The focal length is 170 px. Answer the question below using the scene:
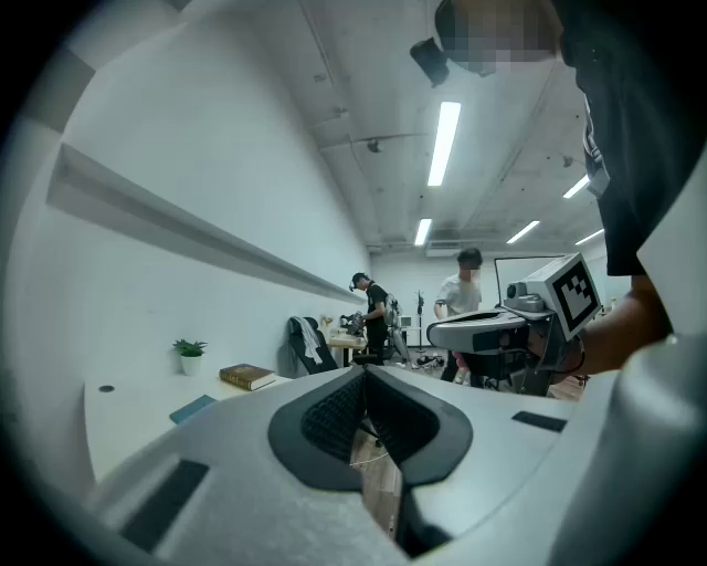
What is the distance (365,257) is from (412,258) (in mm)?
1554

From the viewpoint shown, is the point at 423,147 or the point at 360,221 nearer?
the point at 423,147

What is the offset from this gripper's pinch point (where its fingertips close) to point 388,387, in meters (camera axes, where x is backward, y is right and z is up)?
(0.028, 0.009, -0.004)

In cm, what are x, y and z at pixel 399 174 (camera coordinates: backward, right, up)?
(-240.7, 67.5, 178.0)

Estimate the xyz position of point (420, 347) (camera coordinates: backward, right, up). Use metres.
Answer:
(-4.150, 1.666, -1.736)

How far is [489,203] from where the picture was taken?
2822 millimetres

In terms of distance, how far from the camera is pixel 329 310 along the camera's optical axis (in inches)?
93.41

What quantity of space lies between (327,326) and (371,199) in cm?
242.7

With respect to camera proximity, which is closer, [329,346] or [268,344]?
[268,344]

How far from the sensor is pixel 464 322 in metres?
0.167

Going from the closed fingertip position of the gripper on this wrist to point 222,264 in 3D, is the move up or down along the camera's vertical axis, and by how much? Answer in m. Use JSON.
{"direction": "up", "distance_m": 0.163}

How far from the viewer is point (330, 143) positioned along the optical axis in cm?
180.1

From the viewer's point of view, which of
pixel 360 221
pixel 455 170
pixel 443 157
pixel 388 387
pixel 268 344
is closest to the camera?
pixel 388 387

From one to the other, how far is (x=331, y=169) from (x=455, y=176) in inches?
81.30

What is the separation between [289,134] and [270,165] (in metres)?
0.551

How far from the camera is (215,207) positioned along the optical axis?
0.643 metres

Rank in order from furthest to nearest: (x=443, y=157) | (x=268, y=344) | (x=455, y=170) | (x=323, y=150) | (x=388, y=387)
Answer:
(x=455, y=170)
(x=323, y=150)
(x=443, y=157)
(x=268, y=344)
(x=388, y=387)

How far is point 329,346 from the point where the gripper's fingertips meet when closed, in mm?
1898

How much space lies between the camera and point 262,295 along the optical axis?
116.7 cm

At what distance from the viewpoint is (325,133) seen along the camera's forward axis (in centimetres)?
165.0

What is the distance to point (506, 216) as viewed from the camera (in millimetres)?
3094

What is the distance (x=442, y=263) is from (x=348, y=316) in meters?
3.391

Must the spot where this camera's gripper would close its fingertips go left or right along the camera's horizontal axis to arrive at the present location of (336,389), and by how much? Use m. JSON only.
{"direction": "left", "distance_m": 0.019}

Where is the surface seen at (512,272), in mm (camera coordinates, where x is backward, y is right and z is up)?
(-1580, 1844, 125)

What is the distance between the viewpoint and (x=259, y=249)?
0.988 meters

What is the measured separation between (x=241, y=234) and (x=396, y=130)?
2.172m

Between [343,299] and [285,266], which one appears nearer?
[285,266]
